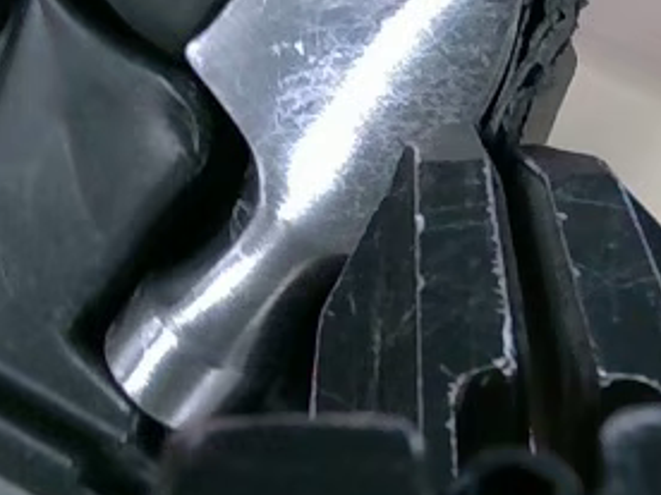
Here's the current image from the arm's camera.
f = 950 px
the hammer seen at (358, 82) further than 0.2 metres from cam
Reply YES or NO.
NO

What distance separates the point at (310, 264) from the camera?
About 0.127 metres

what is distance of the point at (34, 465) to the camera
About 0.142 metres

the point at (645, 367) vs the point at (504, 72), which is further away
The point at (504, 72)

